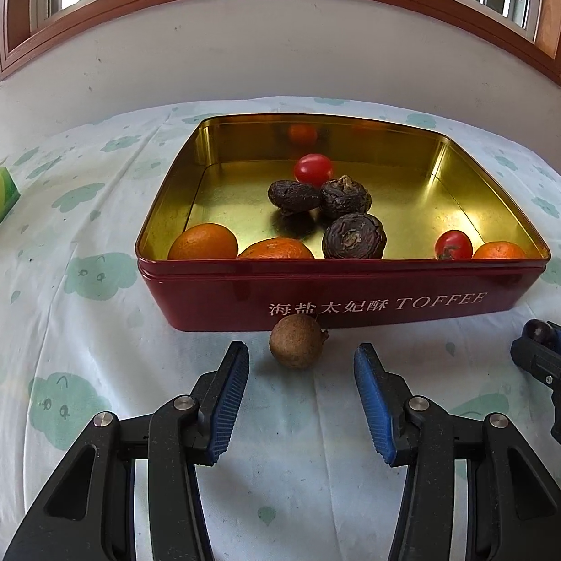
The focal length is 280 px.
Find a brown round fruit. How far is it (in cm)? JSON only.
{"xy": [297, 338], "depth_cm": 11.7}
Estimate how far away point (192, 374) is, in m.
0.123
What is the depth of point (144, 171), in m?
0.241
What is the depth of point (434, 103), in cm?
51.2
